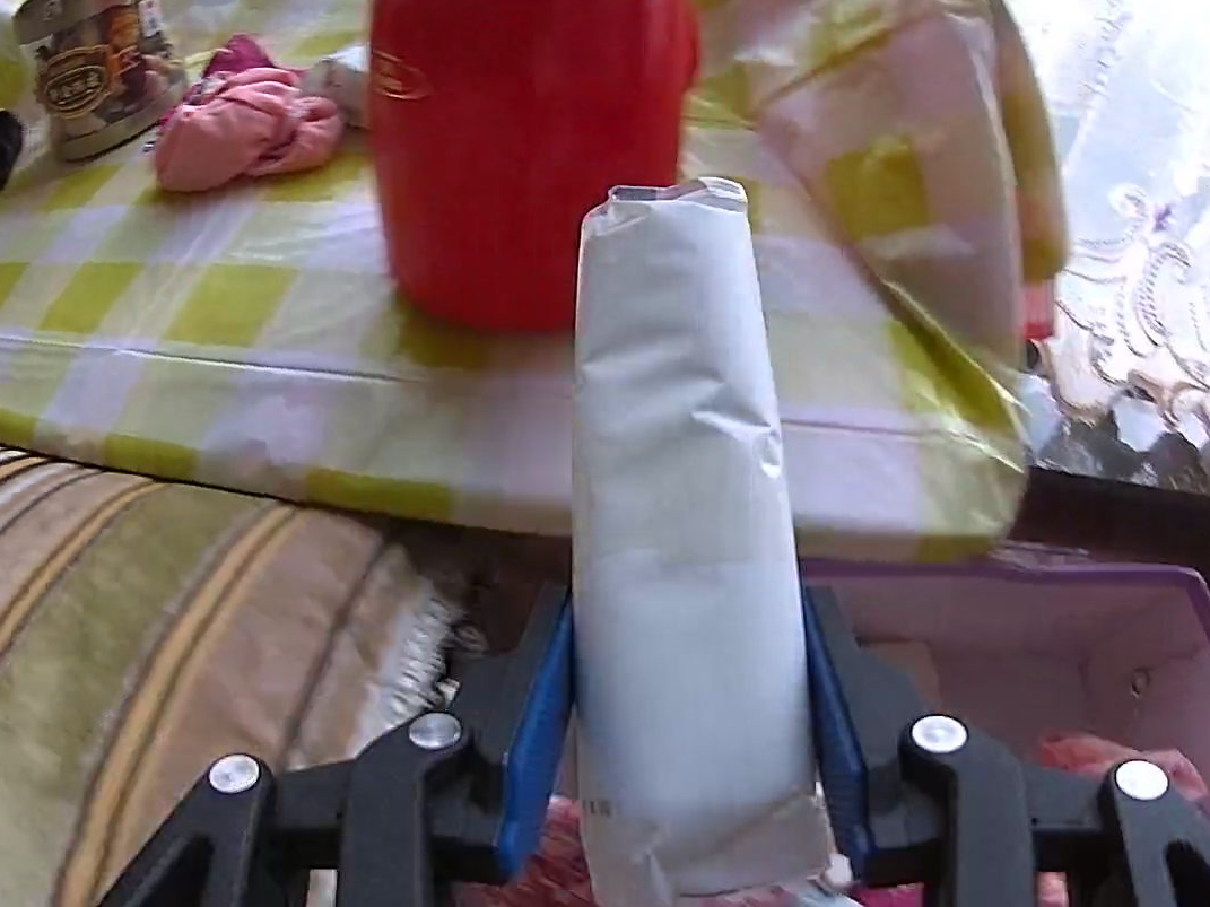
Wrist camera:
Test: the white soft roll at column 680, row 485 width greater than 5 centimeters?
No.
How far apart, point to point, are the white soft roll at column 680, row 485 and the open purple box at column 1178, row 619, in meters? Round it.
Roughly 0.32 meters.
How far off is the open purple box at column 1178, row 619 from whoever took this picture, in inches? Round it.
Roughly 11 inches.
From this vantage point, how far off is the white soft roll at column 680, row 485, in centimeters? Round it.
Roughly 11 centimeters.
